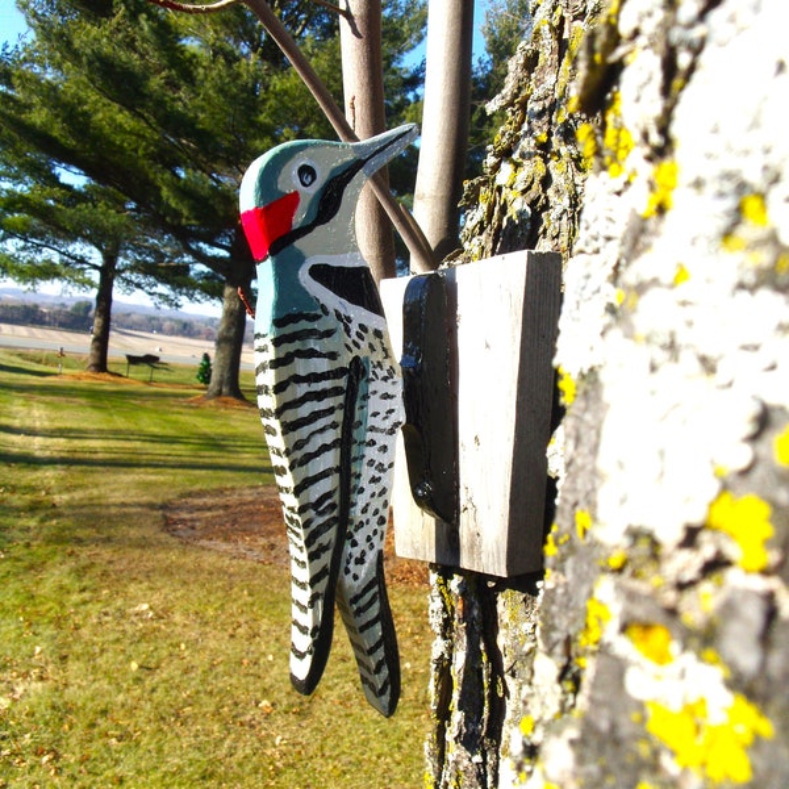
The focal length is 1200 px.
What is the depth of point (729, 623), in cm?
33.0
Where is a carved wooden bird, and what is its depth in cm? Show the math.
Position in the image: (325, 399)
Edges: (309, 141), (378, 709)
Size in the image = √((378 − 309)² + (709 − 141)²) = 572 px
True size ≈ 26.6 cm
Depth = focal length × true size ÷ size in the image = 1200 × 26.6 ÷ 572 = 55.8 cm
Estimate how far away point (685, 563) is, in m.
0.34
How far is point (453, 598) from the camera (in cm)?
64.3
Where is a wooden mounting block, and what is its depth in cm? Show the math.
Position in the image: (481, 409)
Edges: (474, 570), (492, 259)
Size in the image = √((492 − 474)² + (570 − 259)²) = 312 px
True size ≈ 14.7 cm
Depth = focal length × true size ÷ size in the image = 1200 × 14.7 ÷ 312 = 56.5 cm
